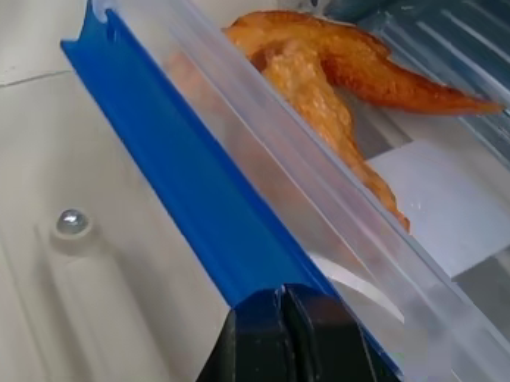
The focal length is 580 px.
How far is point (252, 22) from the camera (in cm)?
20.6
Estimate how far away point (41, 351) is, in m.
0.17
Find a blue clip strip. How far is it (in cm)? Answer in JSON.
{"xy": [175, 179], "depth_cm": 13.1}
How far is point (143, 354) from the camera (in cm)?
17.1
